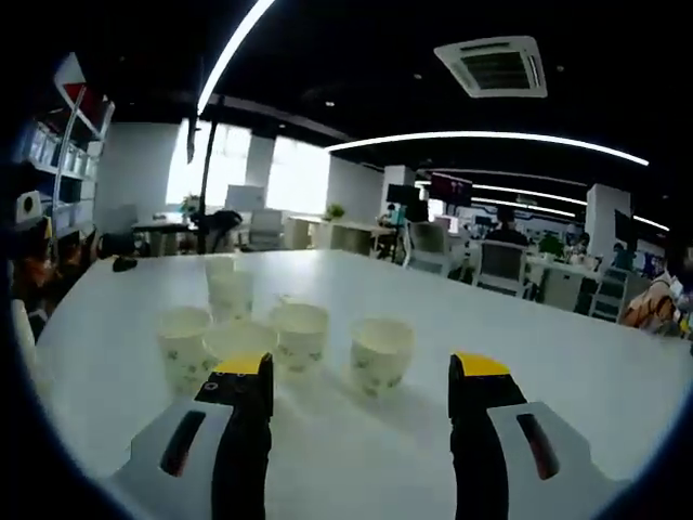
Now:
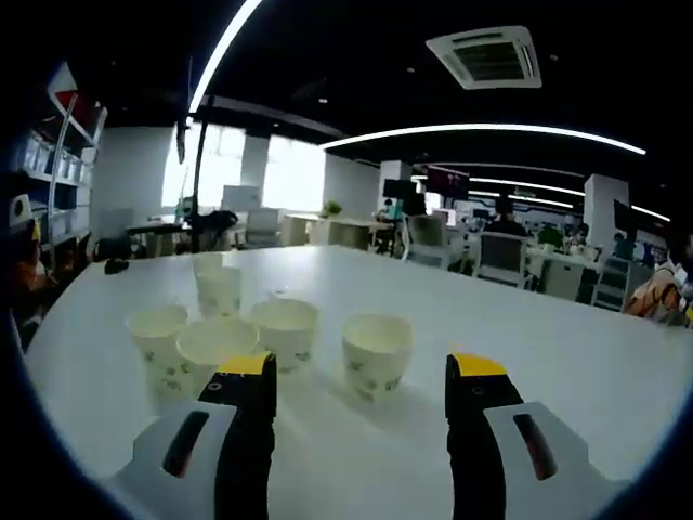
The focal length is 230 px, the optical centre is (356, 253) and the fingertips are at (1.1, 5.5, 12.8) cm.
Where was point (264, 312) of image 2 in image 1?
[281, 316]
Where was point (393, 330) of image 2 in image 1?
[394, 333]
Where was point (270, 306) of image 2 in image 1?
[285, 310]
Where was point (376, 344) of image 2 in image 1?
[380, 345]
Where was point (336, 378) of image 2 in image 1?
[342, 377]
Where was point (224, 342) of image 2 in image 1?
[241, 344]
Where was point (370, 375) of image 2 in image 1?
[374, 373]
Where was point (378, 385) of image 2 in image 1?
[381, 382]
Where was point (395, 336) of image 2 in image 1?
[396, 338]
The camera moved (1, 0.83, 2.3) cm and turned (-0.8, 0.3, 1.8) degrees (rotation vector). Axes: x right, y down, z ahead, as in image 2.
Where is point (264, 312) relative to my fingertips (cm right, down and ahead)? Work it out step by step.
In image 1: (281, 316)
Lens distortion: too large to triangulate
Depth by eye ≈ 21.2 cm
Right of the camera ≈ -9.3 cm
Down from the camera ≈ 6.0 cm
From the fingertips = (right, down, depth) - fingertips = (-9.3, 6.0, 21.2) - (1.1, 5.5, 12.8) = (-10.4, 0.5, 8.4) cm
Between the fingers? no
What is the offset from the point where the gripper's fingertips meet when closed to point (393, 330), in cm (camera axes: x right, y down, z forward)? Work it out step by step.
In image 1: (394, 333)
Lens distortion: small
Without the rotation = (394, 333) rotated by (0.8, -0.3, -1.8) degrees = (395, 328)
Parallax in x = 395 - 393 = 2 px, too small to triangulate
Depth by eye ≈ 21.2 cm
Right of the camera ≈ 3.5 cm
Down from the camera ≈ 7.6 cm
From the fingertips = (right, down, depth) - fingertips = (3.5, 7.6, 21.2) - (1.1, 5.5, 12.8) = (2.4, 2.1, 8.4) cm
Between the fingers? no
